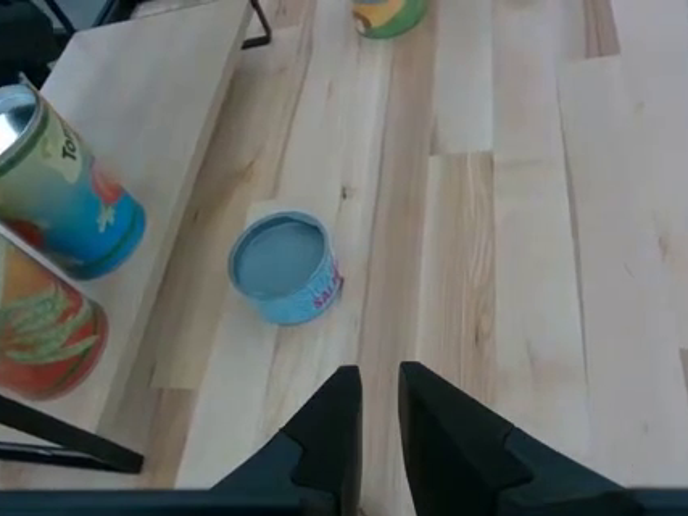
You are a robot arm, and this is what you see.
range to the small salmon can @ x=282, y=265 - 32.6 cm
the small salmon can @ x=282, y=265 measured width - 7.3 cm
